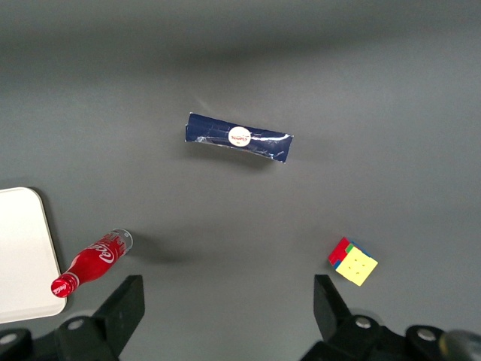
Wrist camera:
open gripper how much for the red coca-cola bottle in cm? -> around 4.9 cm
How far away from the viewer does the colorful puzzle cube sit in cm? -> around 52.6 cm
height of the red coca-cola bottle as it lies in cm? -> around 18.4 cm
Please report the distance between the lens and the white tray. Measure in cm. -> around 57.8 cm
